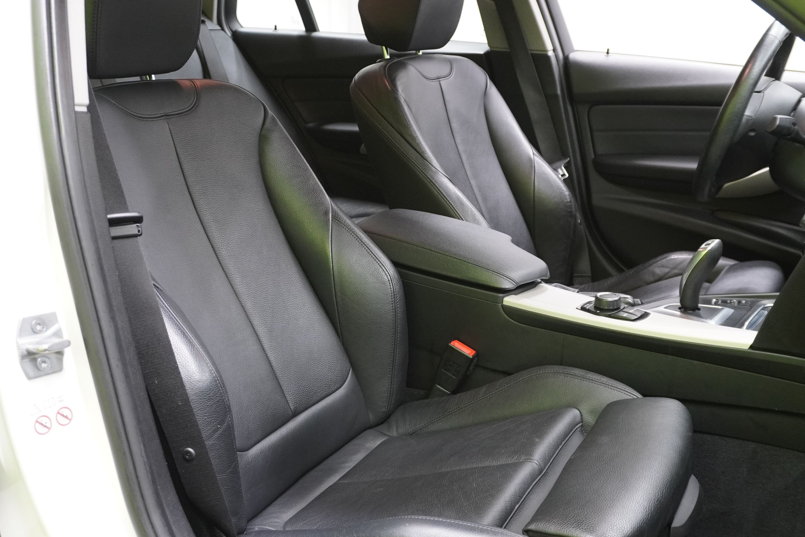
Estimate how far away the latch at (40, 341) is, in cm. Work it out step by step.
Edges: (42, 313), (42, 376)
True size ≈ 5.8 cm
Size in pixels = 376 − 313 = 63 px
Focal length ≈ 840 px
Distance from the camera = focal length × true size ÷ size in pixels = 840 × 5.8 ÷ 63 = 77.3 cm
